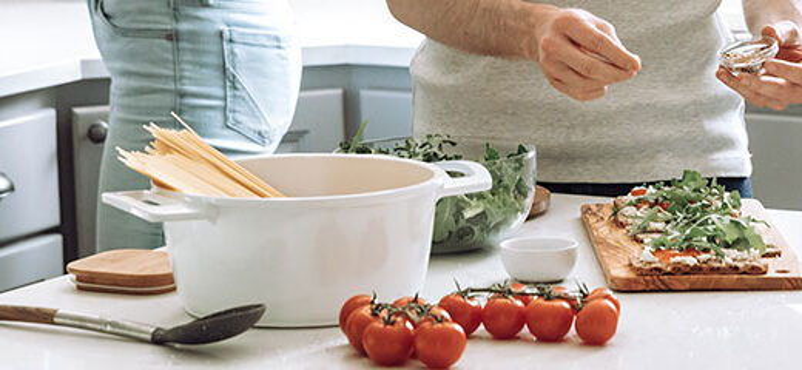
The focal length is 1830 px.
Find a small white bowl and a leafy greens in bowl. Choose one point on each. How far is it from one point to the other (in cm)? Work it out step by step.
Small white bowl: pixel (539, 258), depth ≈ 190.2 cm
Leafy greens in bowl: pixel (472, 207), depth ≈ 201.7 cm
Difference across the image ≈ 8.2 cm
Depth difference = 201.7 - 190.2 = 11.5 cm
Distance = sqrt(difference across the image^2 + depth difference^2) = sqrt(8.2^2 + 11.5^2) = 14.1 cm
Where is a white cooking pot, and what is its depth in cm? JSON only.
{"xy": [304, 235], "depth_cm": 171.9}
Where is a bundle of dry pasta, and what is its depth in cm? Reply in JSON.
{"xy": [193, 165], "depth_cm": 180.0}
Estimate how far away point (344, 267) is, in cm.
174.3
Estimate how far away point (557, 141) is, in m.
2.497
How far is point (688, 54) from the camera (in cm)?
250.0
